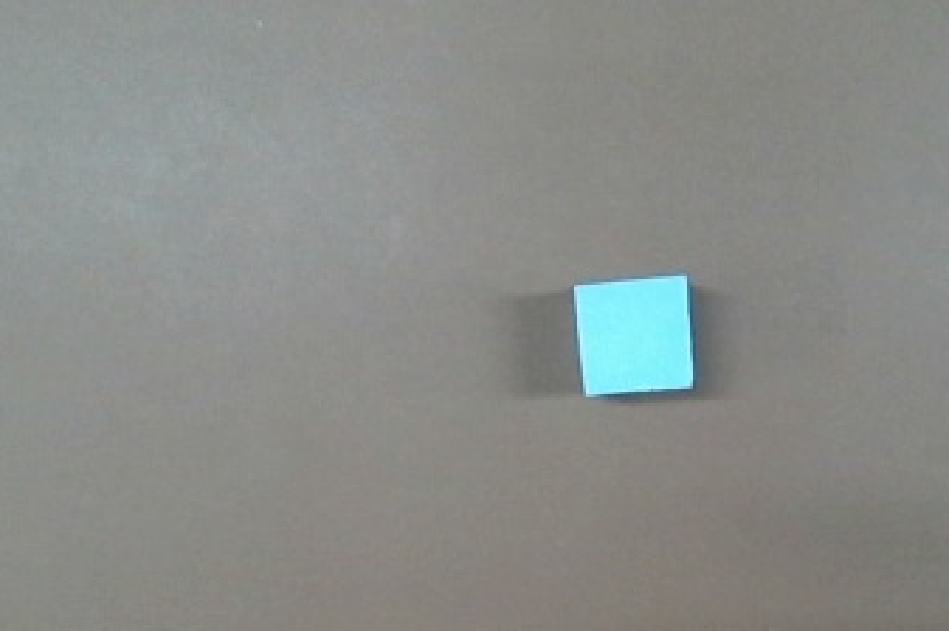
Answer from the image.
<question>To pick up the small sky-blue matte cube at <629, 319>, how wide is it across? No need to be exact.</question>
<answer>6 cm</answer>
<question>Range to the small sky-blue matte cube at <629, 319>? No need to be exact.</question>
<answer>58 cm</answer>
